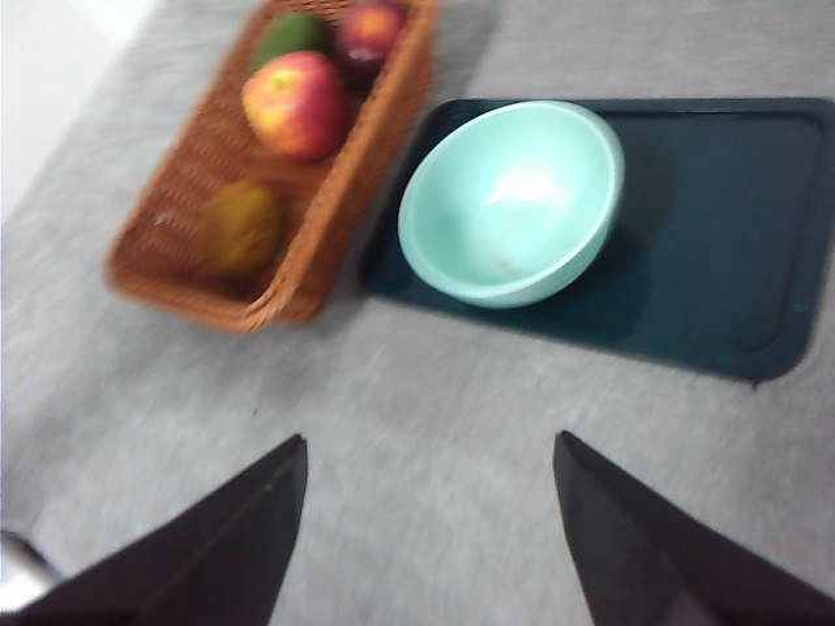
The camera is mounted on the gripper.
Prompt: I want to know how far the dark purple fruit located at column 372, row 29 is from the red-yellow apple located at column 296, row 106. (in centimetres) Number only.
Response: 7.6

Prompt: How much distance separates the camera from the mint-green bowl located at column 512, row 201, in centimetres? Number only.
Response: 37.5

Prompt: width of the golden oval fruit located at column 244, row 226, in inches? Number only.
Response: 2.6

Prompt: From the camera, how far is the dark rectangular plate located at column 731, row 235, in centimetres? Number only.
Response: 31.0

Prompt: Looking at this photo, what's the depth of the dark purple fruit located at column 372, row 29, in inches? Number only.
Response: 16.4

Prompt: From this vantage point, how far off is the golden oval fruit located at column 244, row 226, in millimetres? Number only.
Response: 428

